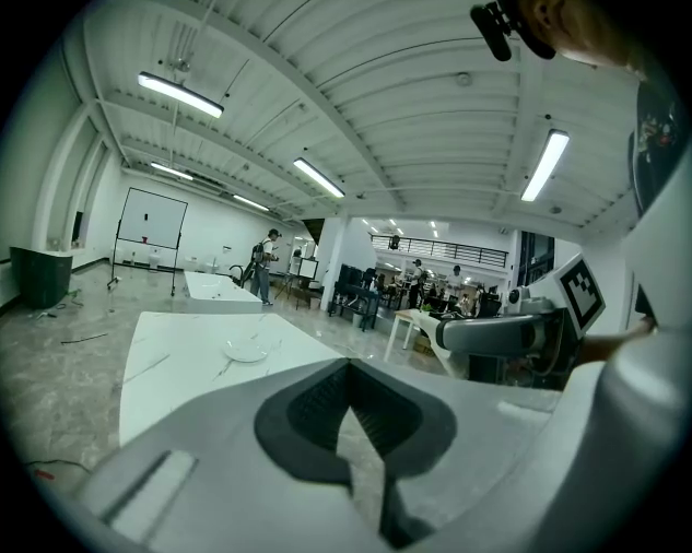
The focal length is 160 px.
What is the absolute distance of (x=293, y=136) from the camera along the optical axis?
1.989 m

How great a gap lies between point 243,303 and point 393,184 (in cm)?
311.0

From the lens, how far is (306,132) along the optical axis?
74.68 inches

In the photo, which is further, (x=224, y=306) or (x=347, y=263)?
(x=347, y=263)

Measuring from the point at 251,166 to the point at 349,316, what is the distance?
4304 millimetres

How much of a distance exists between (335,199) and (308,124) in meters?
2.384

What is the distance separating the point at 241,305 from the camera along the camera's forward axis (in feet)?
5.256

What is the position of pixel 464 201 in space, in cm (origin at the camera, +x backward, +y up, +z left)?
(-260.8, 144.0, -226.6)

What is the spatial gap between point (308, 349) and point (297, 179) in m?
3.798

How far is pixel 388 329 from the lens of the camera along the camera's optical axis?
3.549 metres

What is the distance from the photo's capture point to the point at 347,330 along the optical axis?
3212 millimetres

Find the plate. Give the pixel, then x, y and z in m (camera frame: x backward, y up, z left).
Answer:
(246, 351), at (-0.507, -0.267, 0.353)

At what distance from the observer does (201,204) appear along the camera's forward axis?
3773mm

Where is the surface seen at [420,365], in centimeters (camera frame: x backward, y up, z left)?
(-220.0, -135.3, -112.2)

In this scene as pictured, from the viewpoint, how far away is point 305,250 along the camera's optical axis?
5.078 m

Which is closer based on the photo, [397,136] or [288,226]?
[397,136]

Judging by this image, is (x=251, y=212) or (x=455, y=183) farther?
(x=251, y=212)

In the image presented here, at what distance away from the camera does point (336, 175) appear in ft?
9.754
